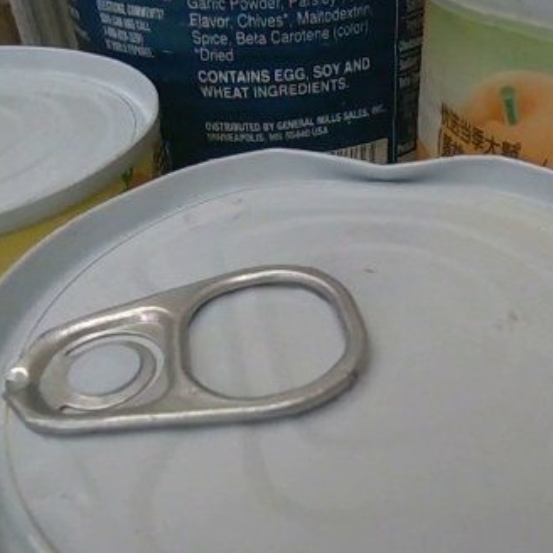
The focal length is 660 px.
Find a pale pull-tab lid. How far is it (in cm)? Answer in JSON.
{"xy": [159, 395], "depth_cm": 5.4}
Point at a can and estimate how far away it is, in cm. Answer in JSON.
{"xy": [422, 510], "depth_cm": 4.6}
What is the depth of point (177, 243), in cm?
7.3
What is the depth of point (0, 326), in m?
0.06
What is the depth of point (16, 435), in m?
0.05
